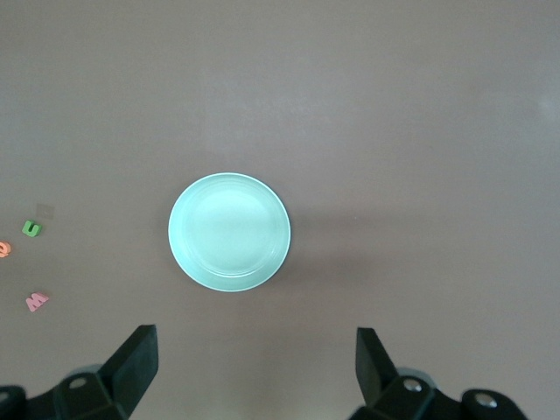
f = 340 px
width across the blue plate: 0.197 m
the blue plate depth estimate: 0.567 m
